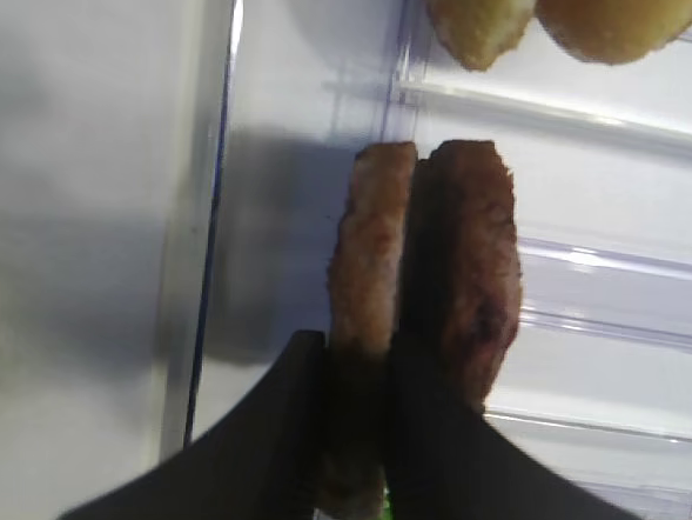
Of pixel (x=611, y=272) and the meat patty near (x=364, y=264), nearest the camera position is the meat patty near (x=364, y=264).
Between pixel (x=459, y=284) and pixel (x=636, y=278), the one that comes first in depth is pixel (x=459, y=284).
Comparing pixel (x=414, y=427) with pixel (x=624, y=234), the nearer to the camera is pixel (x=414, y=427).
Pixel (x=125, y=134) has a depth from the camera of 8 inches.
